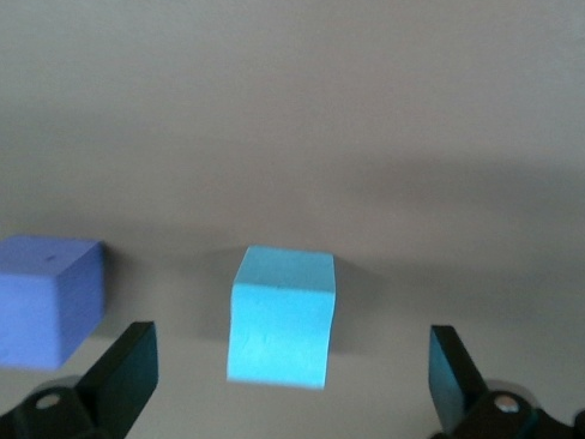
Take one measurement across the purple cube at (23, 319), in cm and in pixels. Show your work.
True size ≈ 8.3 cm
Opposite edges: (20, 367), (29, 236)
Size in the image = √((29 - 20)² + (367 - 236)²) = 131 px
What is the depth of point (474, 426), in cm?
9.7
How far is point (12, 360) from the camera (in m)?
0.275
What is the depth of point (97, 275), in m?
0.320
